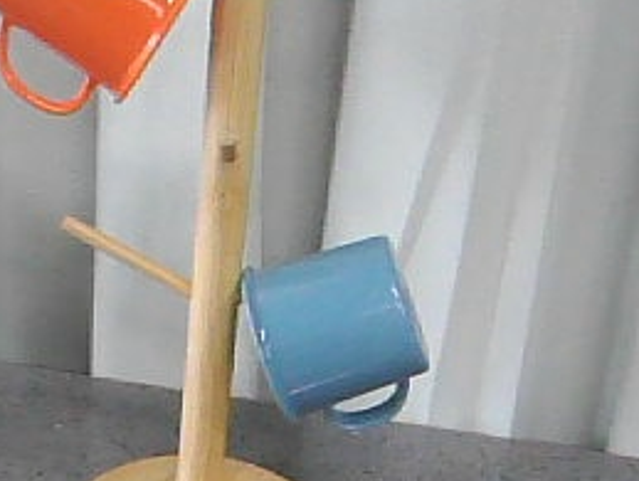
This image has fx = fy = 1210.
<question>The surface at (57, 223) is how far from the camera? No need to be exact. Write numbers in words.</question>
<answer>Seventy-four centimetres</answer>
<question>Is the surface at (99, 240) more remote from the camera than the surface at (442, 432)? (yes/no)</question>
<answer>No</answer>
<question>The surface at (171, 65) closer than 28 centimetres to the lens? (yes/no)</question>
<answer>No</answer>
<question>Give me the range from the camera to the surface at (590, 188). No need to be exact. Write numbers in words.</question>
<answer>Sixty-seven centimetres</answer>
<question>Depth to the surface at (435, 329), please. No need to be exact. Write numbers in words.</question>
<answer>Seventy centimetres</answer>
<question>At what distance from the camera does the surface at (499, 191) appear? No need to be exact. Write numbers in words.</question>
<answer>Sixty-seven centimetres</answer>
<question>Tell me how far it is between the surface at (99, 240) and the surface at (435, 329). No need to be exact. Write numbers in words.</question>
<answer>Twenty-four centimetres</answer>
